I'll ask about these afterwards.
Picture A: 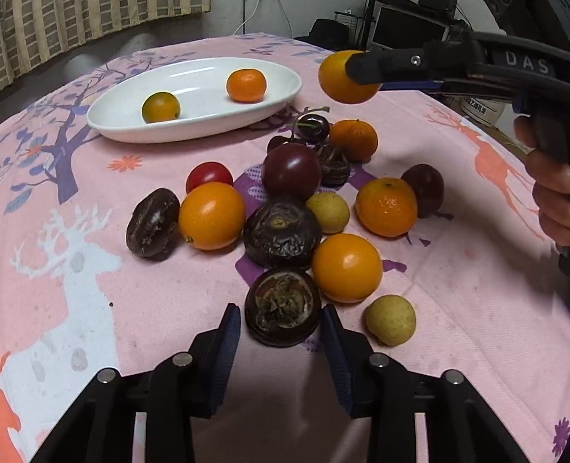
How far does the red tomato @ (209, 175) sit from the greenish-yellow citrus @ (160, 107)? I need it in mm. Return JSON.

{"answer_mm": 114}

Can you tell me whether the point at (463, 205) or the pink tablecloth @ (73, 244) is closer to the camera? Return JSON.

{"answer": "pink tablecloth @ (73, 244)"}

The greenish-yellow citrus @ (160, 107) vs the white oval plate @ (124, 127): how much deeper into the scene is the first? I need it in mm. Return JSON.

{"answer_mm": 31}

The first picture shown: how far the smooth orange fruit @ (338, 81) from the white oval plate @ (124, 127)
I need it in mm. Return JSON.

{"answer_mm": 166}

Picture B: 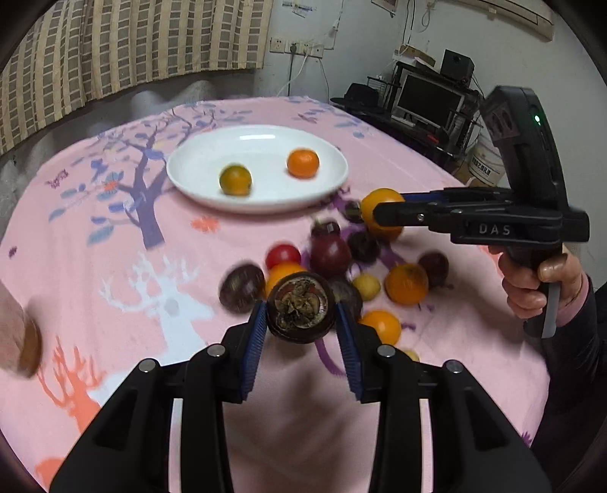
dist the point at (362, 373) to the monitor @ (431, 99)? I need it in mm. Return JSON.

{"answer_mm": 1633}

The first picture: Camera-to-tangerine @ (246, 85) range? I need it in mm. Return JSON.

{"answer_mm": 247}

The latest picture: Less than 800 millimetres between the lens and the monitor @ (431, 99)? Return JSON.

{"answer": false}

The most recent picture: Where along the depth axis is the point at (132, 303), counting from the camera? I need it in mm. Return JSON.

{"answer_mm": 162}

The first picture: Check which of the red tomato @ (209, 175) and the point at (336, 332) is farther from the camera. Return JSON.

{"answer": "red tomato @ (209, 175)"}

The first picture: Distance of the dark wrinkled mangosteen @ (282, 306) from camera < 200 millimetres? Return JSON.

{"answer": true}

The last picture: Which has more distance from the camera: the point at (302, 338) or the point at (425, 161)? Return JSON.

{"answer": "point at (425, 161)"}

